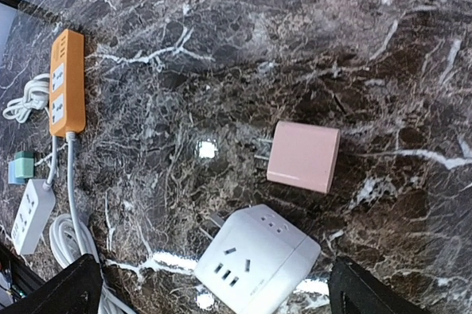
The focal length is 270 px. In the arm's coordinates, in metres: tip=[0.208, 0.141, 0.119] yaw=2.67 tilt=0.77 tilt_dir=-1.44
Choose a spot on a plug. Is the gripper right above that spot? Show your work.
Plug: pixel (259, 257)
Where the gripper would land: (266, 243)
Offset right in the picture ≈ -0.004 m
Offset up in the picture ≈ -0.008 m
Picture right, in the arm's axes = (cos(yaw), sin(yaw)) = (cos(2.67), sin(2.67)) = (-0.891, 0.454)
Picture up, in the arm's axes = (-sin(yaw), cos(yaw)) = (-0.454, -0.891)
Move = offset right · picture right + offset up · picture up = -0.004 · (-0.891, 0.454) + (-0.008) · (-0.454, -0.891) = (0.007, 0.005) m
Target = tip + move = (0.208, 0.141) + (0.007, 0.005) = (0.215, 0.146) m
Distance to move = √(0.007² + 0.005²) = 0.009 m
Lined up (within 0.02 m)? 0.009 < 0.02, so yes
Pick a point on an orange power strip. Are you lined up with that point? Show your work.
Orange power strip: pixel (68, 118)
Where the gripper would land: (266, 243)
Offset right in the picture ≈ -0.257 m
Offset up in the picture ≈ 0.109 m
Picture right, in the arm's axes = (cos(yaw), sin(yaw)) = (cos(2.67), sin(2.67)) = (-0.891, 0.454)
Picture up, in the arm's axes = (-sin(yaw), cos(yaw)) = (-0.454, -0.891)
Move = offset right · picture right + offset up · picture up = -0.257 · (-0.891, 0.454) + 0.109 · (-0.454, -0.891) = (0.180, -0.214) m
Target = tip + move = (0.208, 0.141) + (0.180, -0.214) = (0.388, -0.073) m
Distance to move = √(0.180² + (-0.214)²) = 0.280 m
Lined up (within 0.02 m)? 0.280 ≥ 0.02, so no
